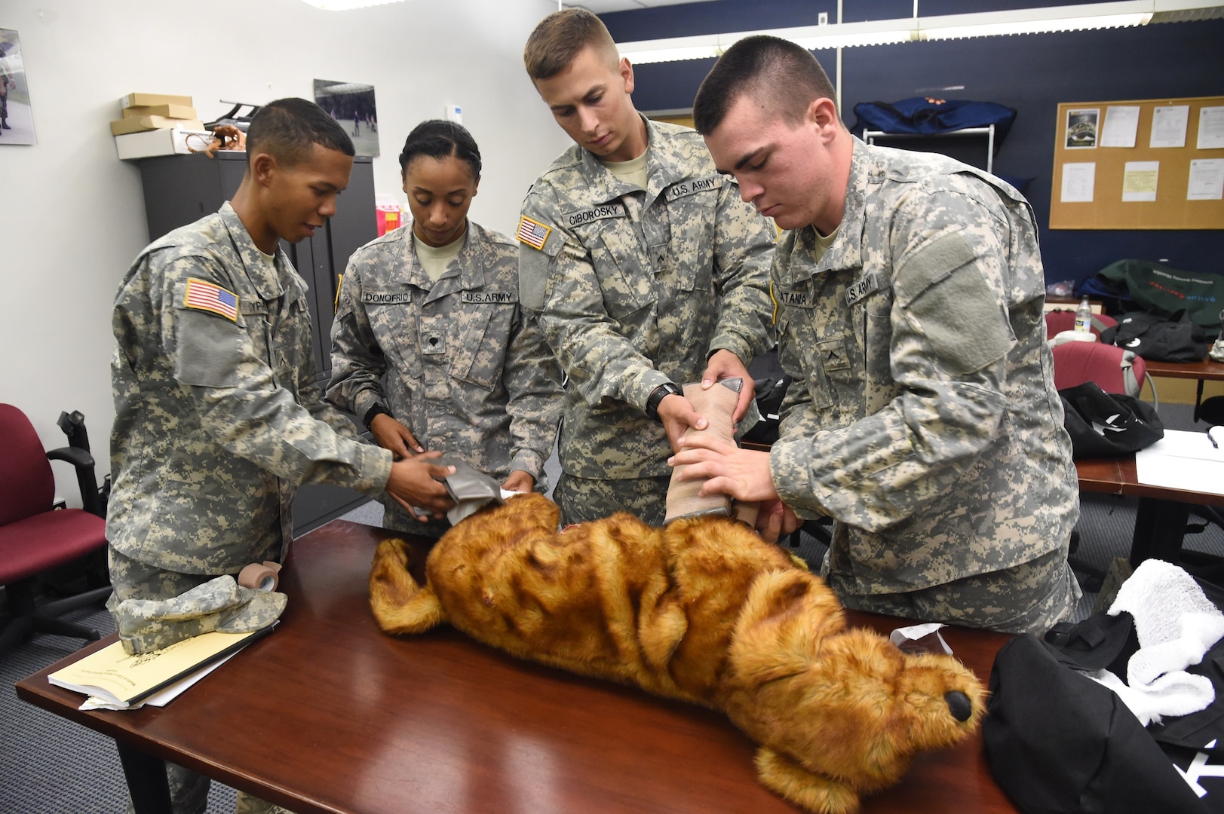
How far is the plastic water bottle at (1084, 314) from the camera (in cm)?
465.2
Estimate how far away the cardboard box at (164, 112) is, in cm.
348.8
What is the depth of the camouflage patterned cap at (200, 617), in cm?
134.7
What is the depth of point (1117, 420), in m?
2.717
